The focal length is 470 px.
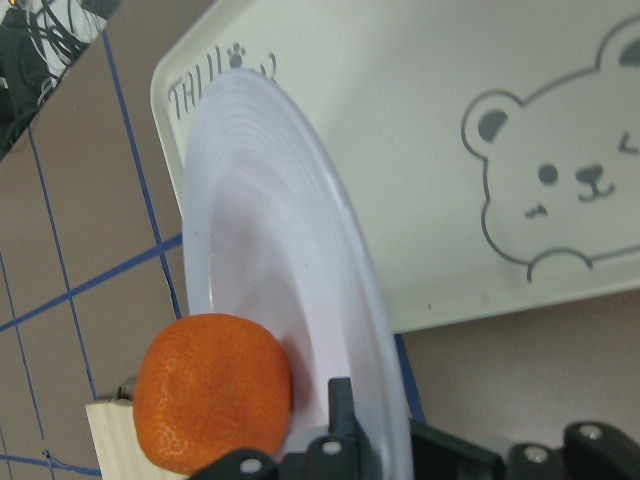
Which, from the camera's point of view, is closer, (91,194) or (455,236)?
(455,236)

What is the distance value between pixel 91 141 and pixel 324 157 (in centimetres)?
46.1

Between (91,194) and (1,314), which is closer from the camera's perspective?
(91,194)

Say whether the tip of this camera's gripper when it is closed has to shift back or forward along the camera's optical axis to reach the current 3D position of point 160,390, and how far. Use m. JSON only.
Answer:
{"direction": "forward", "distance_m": 0.081}

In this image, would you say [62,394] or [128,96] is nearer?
[128,96]

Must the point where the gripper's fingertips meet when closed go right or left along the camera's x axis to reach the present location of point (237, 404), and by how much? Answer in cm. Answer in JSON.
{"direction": "left", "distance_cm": 5.6}

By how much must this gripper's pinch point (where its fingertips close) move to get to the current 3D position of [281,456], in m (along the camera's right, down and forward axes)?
(-0.034, 0.059, 0.090)

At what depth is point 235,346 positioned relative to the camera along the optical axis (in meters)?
0.267

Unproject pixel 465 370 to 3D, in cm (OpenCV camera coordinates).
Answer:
(8.5, 7.7, 27.5)

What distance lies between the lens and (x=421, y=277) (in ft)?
0.929

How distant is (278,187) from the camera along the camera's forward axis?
0.235 meters

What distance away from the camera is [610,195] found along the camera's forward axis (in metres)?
0.216

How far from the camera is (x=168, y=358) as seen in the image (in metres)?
0.253

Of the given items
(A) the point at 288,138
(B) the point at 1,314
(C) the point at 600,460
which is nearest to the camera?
(C) the point at 600,460

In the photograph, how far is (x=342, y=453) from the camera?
0.360ft

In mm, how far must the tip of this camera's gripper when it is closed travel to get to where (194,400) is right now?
118

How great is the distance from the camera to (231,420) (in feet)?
0.791

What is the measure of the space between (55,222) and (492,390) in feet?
1.914

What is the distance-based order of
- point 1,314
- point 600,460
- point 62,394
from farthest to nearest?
point 1,314, point 62,394, point 600,460

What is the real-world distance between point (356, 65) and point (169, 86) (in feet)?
0.666

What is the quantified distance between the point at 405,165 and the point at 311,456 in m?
0.203

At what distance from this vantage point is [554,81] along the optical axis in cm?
22.4

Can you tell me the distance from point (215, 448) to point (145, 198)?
0.999 ft

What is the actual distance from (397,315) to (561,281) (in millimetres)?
100

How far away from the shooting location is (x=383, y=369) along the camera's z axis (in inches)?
5.36

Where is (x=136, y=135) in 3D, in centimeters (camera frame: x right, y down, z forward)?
(-18.6, -10.5, 46.7)

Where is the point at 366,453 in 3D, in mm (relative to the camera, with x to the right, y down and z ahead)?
(11, 55, 120)
